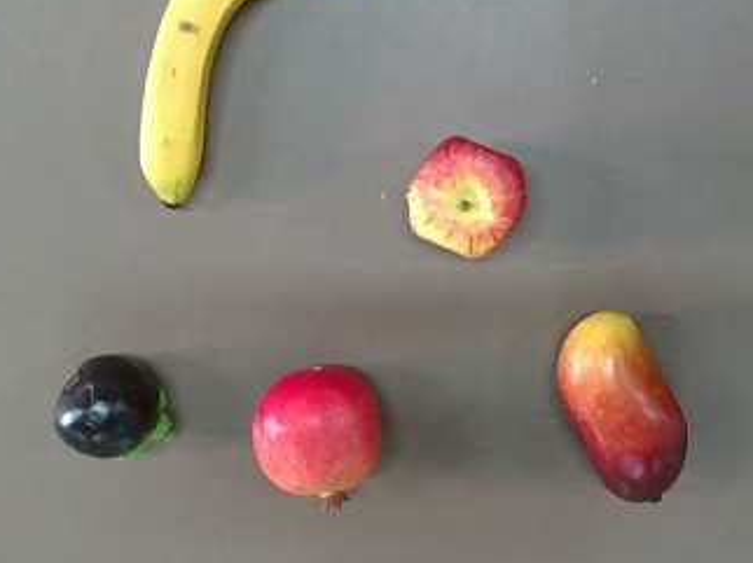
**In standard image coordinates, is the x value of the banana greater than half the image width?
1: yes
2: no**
2

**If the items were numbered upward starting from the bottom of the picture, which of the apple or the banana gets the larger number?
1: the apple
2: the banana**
2

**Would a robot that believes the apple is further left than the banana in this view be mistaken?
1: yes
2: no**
1

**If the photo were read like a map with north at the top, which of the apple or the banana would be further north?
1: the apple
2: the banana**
2

